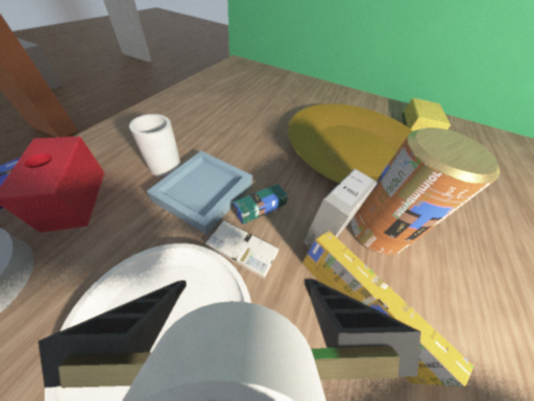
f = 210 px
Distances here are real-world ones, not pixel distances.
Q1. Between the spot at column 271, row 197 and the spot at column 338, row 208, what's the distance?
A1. 3.7 inches

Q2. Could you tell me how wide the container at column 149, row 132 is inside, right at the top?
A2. 1.4 inches

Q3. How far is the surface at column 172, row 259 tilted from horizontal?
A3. 24°

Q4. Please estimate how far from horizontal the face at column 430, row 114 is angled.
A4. 1°

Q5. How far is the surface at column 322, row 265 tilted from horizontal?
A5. 90°

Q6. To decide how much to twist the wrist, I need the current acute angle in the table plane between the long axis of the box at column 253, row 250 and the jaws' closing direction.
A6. 29°

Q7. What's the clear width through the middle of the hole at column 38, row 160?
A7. 0.8 inches

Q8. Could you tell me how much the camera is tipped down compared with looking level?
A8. 50°

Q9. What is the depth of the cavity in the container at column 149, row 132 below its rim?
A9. 2.3 inches

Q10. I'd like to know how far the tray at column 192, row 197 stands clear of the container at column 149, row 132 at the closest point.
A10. 0.5 inches

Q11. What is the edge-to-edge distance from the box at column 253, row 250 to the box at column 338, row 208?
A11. 1.2 inches

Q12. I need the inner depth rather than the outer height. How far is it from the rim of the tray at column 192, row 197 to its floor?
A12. 0.4 inches

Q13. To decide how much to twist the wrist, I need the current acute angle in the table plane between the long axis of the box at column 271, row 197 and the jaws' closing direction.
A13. 31°

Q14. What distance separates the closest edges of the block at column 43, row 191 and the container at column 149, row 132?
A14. 2.0 inches

